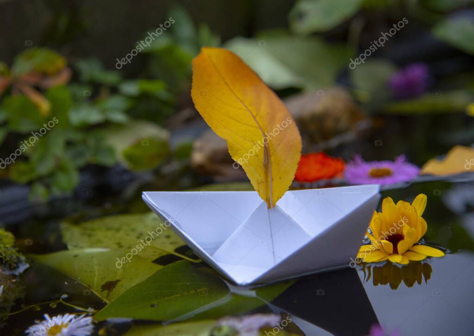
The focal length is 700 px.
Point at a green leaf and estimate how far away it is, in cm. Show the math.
Position in the image: (168, 294)
Endpoints: (95, 315), (220, 279)
Apparent size = sqrt((220 - 95)**2 + (315 - 279)**2) = 130 px
Physical size ~ 7.4 cm
Distance = focal length * physical size / apparent size = 700 * 7.4 / 130 = 39.8 cm
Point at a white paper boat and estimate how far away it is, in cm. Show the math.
Position in the image: (271, 230)
Endpoints: (150, 208), (364, 230)
Apparent size = sqrt((364 - 150)**2 + (230 - 208)**2) = 215 px
Physical size ~ 12.6 cm
Distance = focal length * physical size / apparent size = 700 * 12.6 / 215 = 41.0 cm
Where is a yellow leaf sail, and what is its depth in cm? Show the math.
Position in the image: (248, 120)
Endpoints: (202, 48), (288, 188)
Apparent size = sqrt((288 - 202)**2 + (188 - 48)**2) = 164 px
Physical size ~ 8.7 cm
Distance = focal length * physical size / apparent size = 700 * 8.7 / 164 = 37.1 cm
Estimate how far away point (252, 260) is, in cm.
40.2
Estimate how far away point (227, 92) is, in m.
0.363
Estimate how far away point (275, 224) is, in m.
0.408
